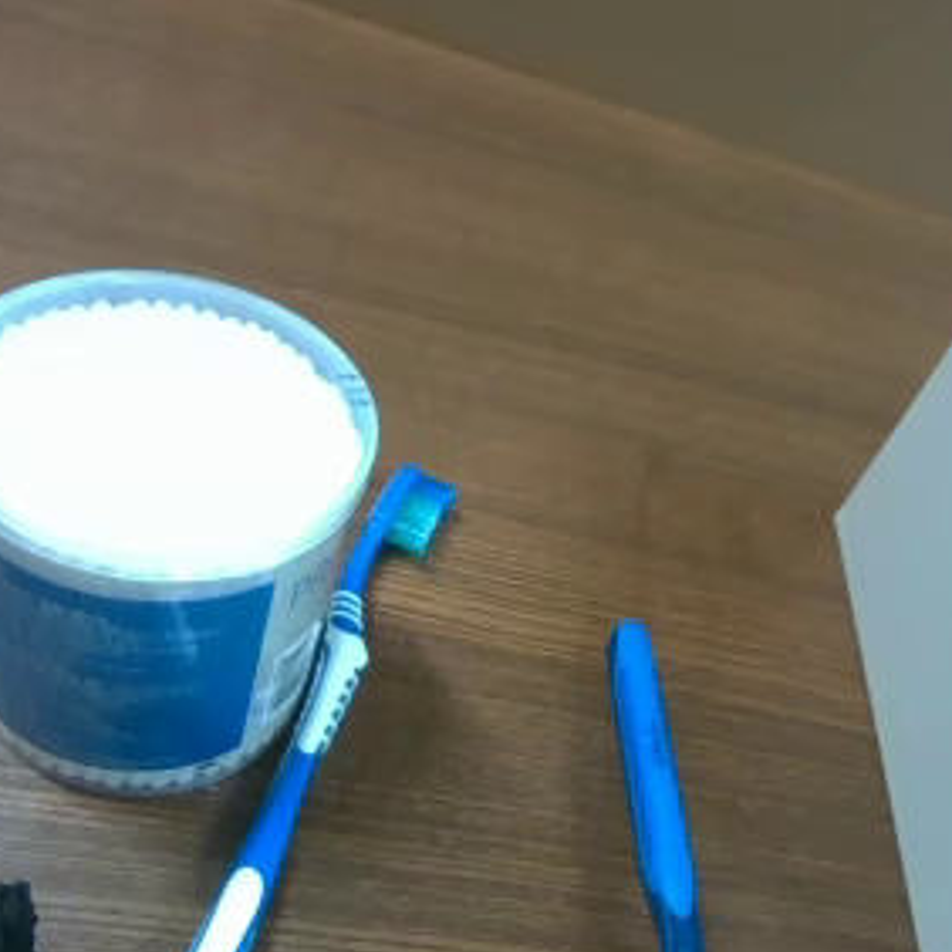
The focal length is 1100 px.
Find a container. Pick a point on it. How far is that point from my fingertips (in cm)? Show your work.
Where the fingertips would meet: at (563, 941), depth ≈ 9.5 cm
Container: at (140, 670), depth ≈ 20.1 cm
Forward = object depth - fingertip depth = 20.1 - 9.5 = 10.6 cm
Right of the fingertips ≈ -7.9 cm
Down from the fingertips ≈ -1.2 cm
Distance = √(forward² + right² + down²) = √(10.6² + (-7.9)² + (-1.2)²) = 13.3 cm
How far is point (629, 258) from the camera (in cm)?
46.7
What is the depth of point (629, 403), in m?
0.395
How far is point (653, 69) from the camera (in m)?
0.561
